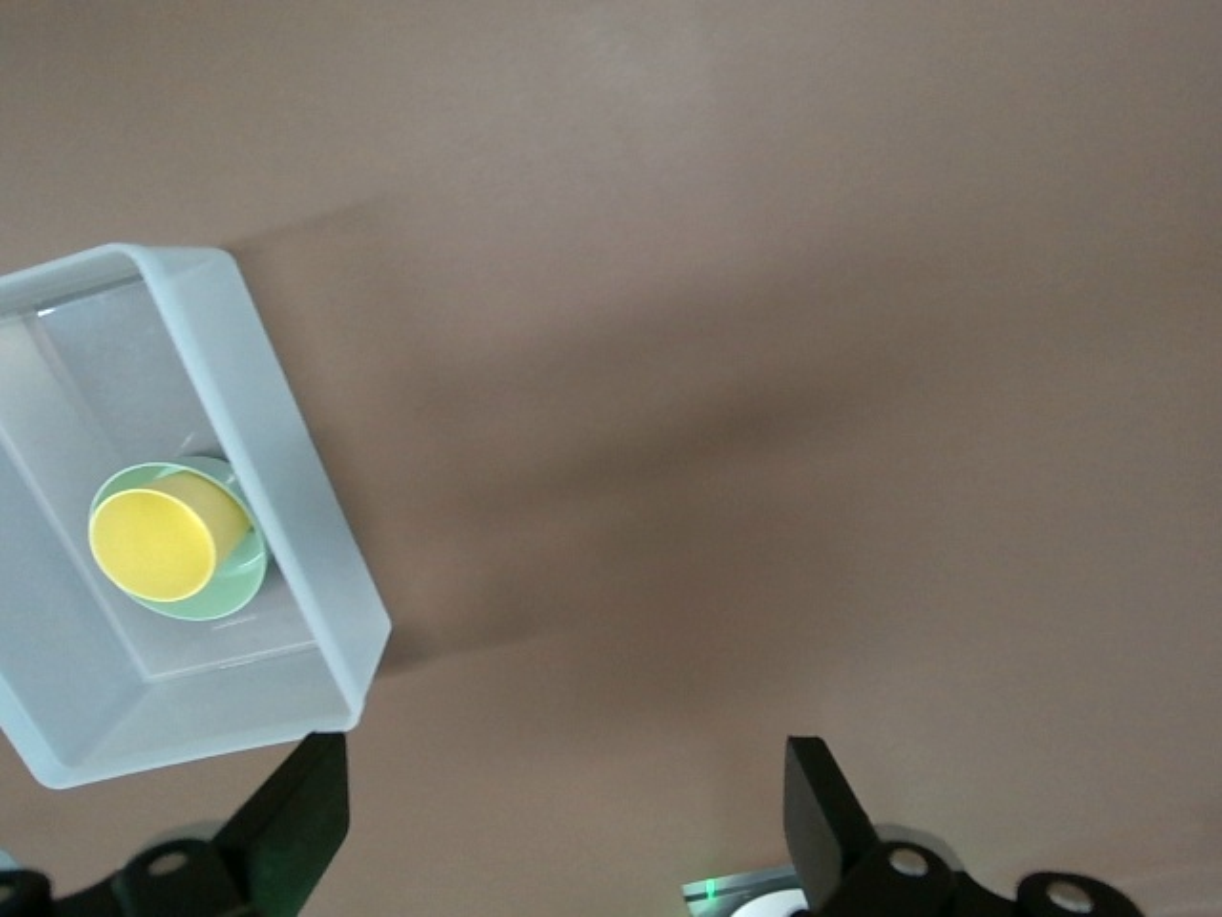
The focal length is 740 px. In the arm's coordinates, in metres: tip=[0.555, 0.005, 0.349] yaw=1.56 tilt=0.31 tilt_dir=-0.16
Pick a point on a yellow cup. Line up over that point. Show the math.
Yellow cup: pixel (163, 535)
Spot straight below the gripper: (625, 355)
Gap right in the image ~ -0.285 m
Gap up in the image ~ -0.091 m
Image right, in the arm's axes = (cos(yaw), sin(yaw)) = (cos(1.56), sin(1.56)) = (0.011, 1.000)
Image up, in the arm's axes = (-sin(yaw), cos(yaw)) = (-1.000, 0.011)
Move = gap right * image right + gap up * image up = -0.285 * (0.011, 1.000) + (-0.091) * (-1.000, 0.011) = (0.088, -0.286) m
Goal = tip + move = (0.555, 0.005) + (0.088, -0.286) = (0.643, -0.281) m
Length of the move = sqrt(0.088**2 + (-0.286)**2) = 0.299 m
Lined up before moving (within 0.02 m)? 0.299 >= 0.02, so no
